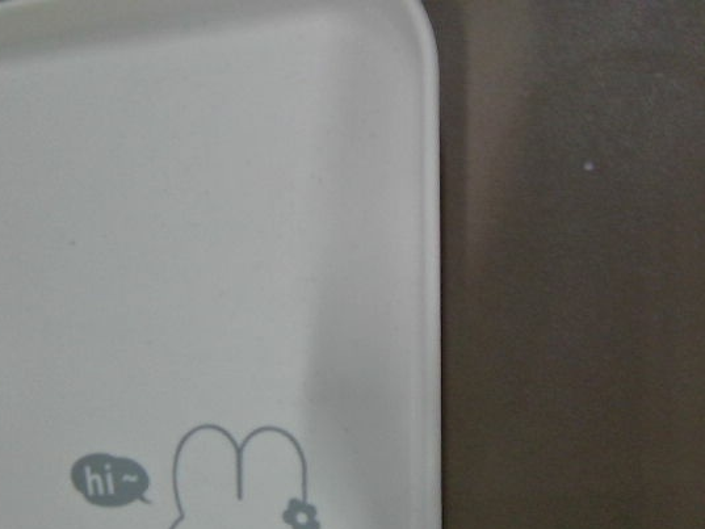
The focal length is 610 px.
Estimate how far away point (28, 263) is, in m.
0.200
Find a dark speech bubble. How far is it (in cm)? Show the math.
Location: (109, 482)
Edge pixels: (110, 456), (110, 506)
Apparent size = 506 - 456 = 50 px
Real size ≈ 1.6 cm
Distance = focal length × real size / apparent size = 610 × 1.6 / 50 = 19.5 cm
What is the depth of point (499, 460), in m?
0.167
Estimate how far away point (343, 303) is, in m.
0.167
